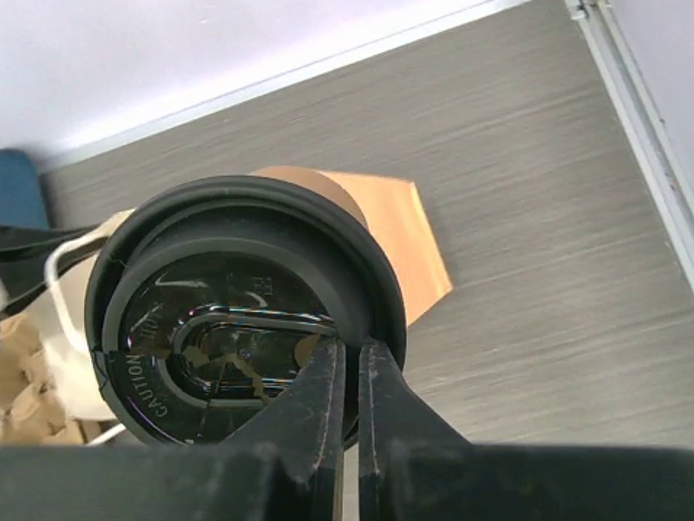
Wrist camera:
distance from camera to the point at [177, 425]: 16 centimetres
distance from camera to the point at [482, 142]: 63 centimetres
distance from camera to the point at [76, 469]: 3 centimetres
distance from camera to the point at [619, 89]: 61 centimetres
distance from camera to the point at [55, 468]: 3 centimetres
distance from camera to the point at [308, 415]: 9 centimetres
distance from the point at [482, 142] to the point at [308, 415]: 58 centimetres
